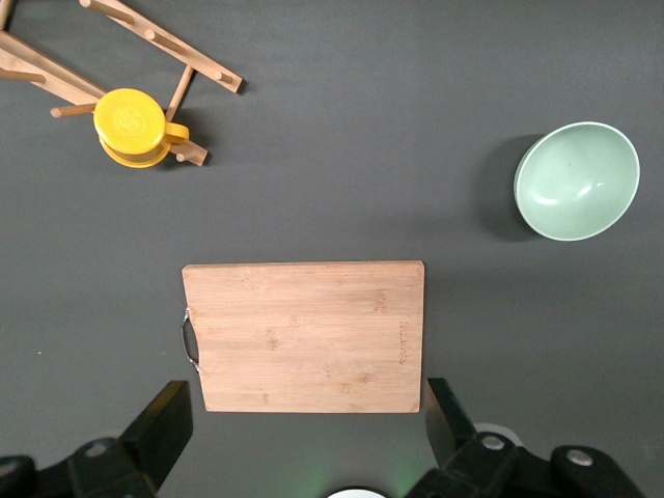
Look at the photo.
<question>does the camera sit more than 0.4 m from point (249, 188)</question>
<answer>yes</answer>
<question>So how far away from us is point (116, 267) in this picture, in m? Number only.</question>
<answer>0.573</answer>
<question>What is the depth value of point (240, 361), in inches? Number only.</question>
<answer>23.4</answer>
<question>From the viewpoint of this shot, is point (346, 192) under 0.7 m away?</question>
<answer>yes</answer>
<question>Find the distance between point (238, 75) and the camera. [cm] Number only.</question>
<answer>48.8</answer>
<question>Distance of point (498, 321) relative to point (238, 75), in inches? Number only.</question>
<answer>18.7</answer>
